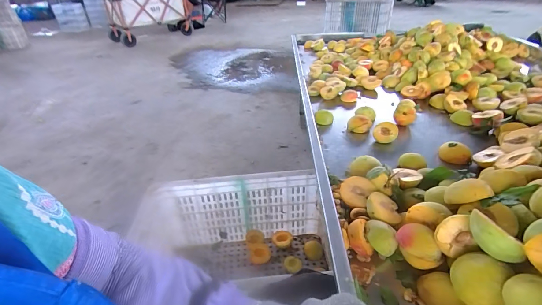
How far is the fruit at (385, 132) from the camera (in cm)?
74.2
